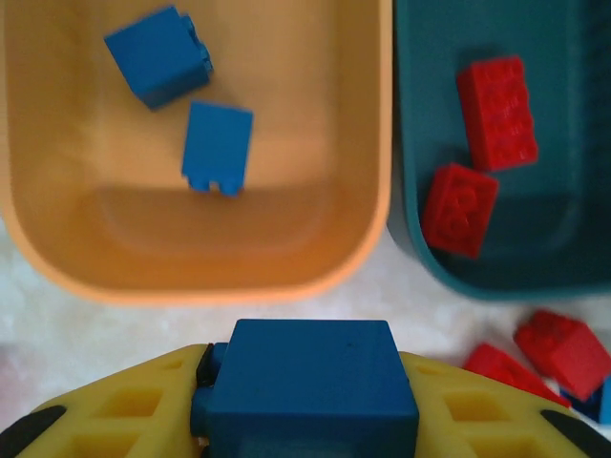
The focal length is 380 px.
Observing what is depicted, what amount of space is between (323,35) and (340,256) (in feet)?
0.45

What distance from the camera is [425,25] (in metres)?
0.23

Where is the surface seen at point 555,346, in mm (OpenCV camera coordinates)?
(155, 69, 225)

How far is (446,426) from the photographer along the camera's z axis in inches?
2.36

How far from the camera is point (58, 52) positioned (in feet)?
0.59

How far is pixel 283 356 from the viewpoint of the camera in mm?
79

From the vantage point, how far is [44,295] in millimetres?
214

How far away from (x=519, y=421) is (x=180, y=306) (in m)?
0.20

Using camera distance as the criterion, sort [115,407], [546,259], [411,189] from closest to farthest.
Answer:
[115,407] < [411,189] < [546,259]

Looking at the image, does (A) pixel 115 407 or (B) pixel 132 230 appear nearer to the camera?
(A) pixel 115 407

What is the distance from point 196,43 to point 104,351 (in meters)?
0.18

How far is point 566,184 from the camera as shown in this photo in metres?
0.25

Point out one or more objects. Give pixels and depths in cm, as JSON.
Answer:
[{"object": "orange bin", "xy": [191, 276], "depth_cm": 18.7}, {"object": "blue brick", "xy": [310, 377], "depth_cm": 7.4}]

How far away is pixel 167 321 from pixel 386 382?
0.18m

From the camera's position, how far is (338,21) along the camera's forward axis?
218 millimetres

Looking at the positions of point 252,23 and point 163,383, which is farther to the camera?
point 252,23

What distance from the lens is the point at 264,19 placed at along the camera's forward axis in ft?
0.72

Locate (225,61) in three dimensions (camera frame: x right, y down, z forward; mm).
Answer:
(-43, -100, 219)
